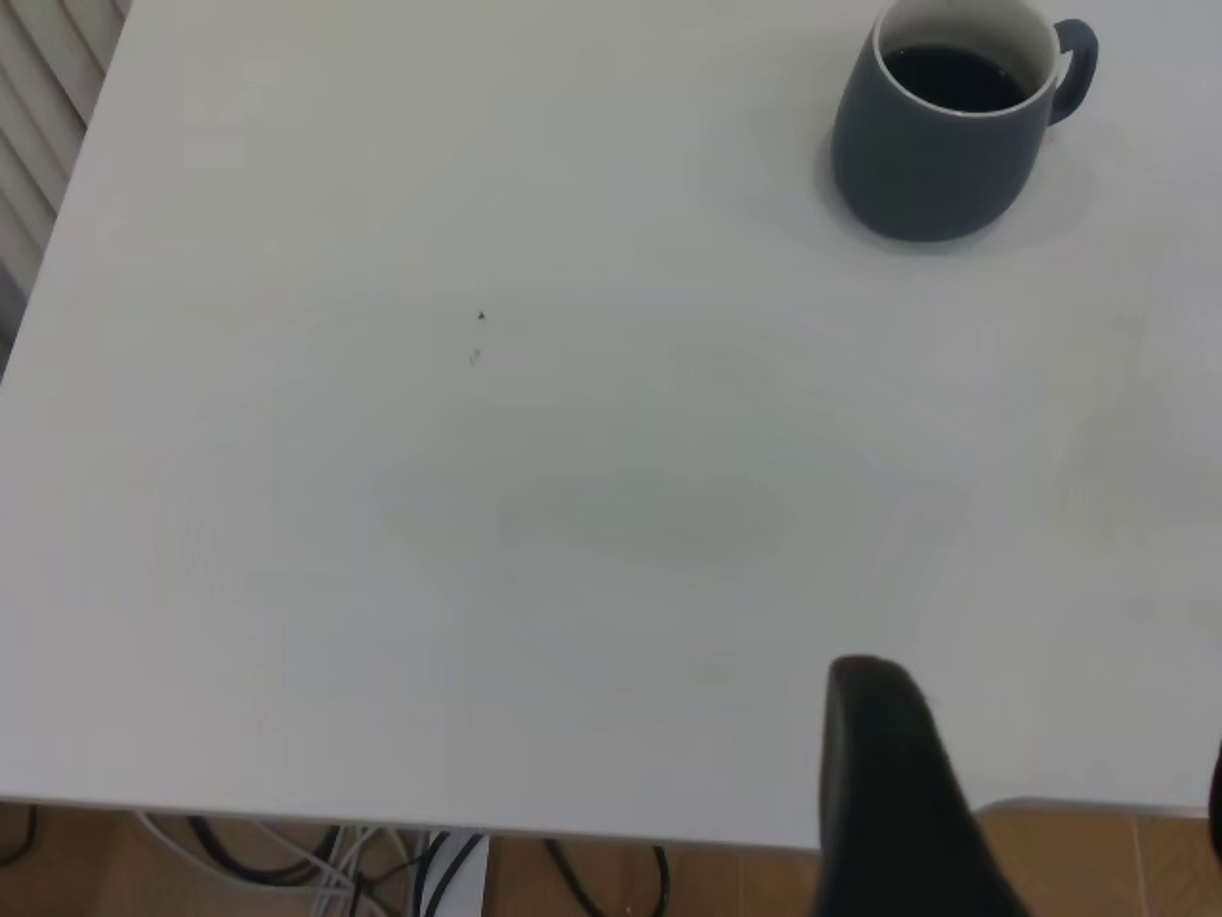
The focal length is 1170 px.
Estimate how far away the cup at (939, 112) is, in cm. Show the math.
Real span ≈ 8.9 cm
Edges: (849, 78), (1037, 149)
Span in pixels = √((1037 - 849)² + (149 - 78)²) = 201 px
Depth = focal length × real span / span in pixels = 1170 × 8.9 / 201 = 51.8 cm
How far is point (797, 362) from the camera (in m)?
0.54
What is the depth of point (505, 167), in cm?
58.6
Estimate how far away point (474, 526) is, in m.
0.50
